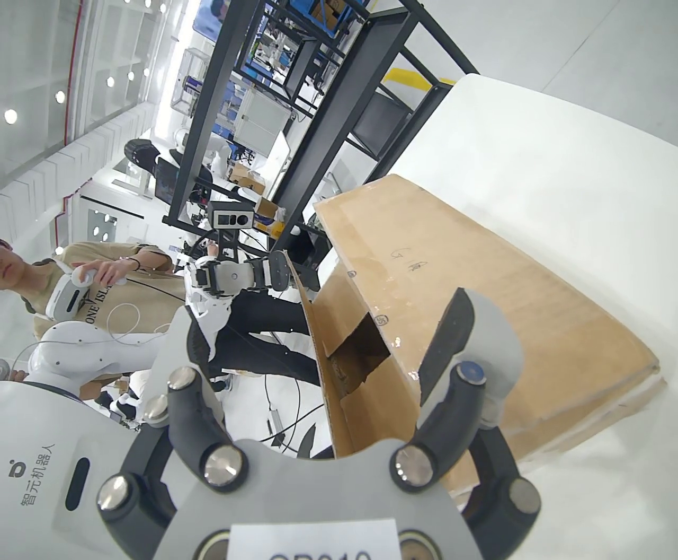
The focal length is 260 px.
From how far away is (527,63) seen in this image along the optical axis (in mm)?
1067

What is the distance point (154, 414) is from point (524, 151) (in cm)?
49.3

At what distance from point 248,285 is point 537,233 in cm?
40.9

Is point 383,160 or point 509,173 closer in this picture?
point 509,173

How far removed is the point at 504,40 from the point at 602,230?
163.7 cm

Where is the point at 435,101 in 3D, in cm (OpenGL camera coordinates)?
(39.1, 67.4, -92.2)

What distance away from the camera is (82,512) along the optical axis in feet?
1.003

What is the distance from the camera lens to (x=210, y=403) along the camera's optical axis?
7.7cm

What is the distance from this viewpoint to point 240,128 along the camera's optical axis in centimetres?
301.5

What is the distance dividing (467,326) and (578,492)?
0.302 metres

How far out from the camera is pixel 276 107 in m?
2.947

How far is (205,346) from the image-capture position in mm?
102

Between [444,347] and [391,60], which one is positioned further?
[391,60]

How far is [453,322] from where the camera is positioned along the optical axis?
8.8 cm

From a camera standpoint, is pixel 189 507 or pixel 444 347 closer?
pixel 189 507

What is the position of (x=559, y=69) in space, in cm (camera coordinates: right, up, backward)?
(94.4, 87.7, -93.4)

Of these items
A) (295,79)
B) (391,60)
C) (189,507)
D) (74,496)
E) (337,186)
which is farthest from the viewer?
(337,186)

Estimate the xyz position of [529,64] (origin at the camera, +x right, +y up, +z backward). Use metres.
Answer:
(0.910, 0.996, -1.059)

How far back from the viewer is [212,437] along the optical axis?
0.209 feet

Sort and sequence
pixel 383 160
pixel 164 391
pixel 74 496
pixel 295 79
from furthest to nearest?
pixel 295 79
pixel 383 160
pixel 74 496
pixel 164 391

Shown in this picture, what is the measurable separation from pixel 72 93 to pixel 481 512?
590.4 cm

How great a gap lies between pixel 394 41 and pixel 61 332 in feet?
3.058

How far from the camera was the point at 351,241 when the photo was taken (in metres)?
0.267
